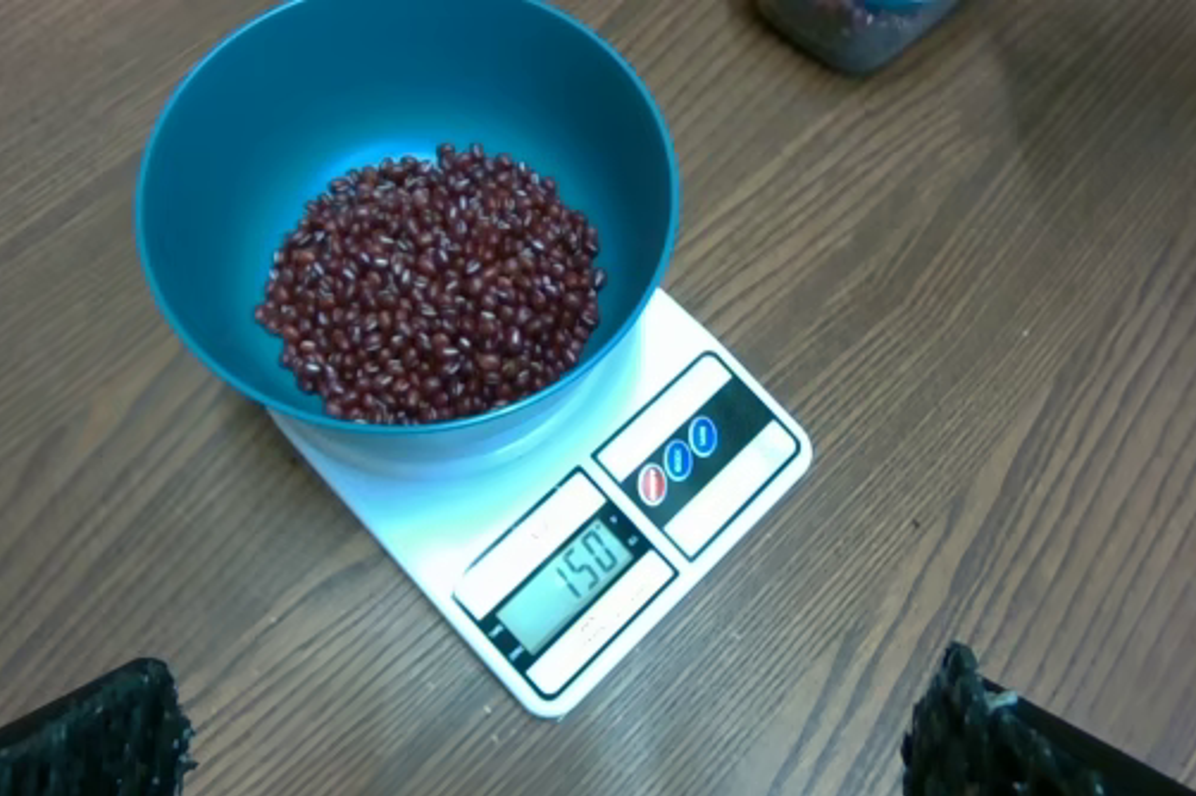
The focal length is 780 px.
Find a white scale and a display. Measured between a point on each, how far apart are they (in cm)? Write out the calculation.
White scale: pixel (556, 527), depth: about 29.2 cm
Display: pixel (584, 568), depth: about 28.9 cm
Gap across the image: about 1.8 cm
Depth gap = 29.2 - 28.9 = 0.3 cm
Distance = sqrt(gap across the image^2 + depth gap^2) = sqrt(1.8^2 + 0.3^2) = 1.8 cm
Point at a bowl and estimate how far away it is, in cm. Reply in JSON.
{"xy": [351, 82], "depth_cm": 28.9}
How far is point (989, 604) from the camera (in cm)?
30.8
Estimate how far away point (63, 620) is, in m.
0.290
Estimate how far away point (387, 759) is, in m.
0.279
